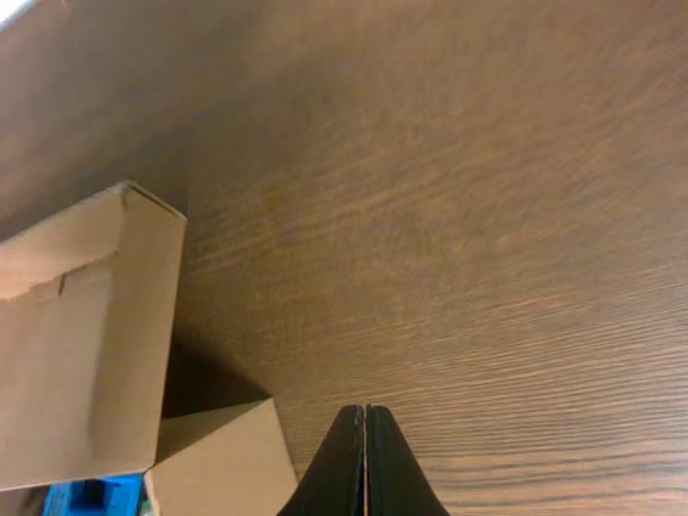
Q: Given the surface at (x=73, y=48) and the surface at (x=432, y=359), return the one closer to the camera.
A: In the depth comparison of the surface at (x=73, y=48) and the surface at (x=432, y=359), the closer one is the surface at (x=432, y=359).
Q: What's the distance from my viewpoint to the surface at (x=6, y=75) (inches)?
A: The depth of the surface at (x=6, y=75) is 15.6 inches.
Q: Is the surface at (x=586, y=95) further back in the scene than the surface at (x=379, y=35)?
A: No
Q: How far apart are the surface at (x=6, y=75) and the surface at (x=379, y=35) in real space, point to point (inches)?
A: The direct distance between the surface at (x=6, y=75) and the surface at (x=379, y=35) works out to 13.1 inches.
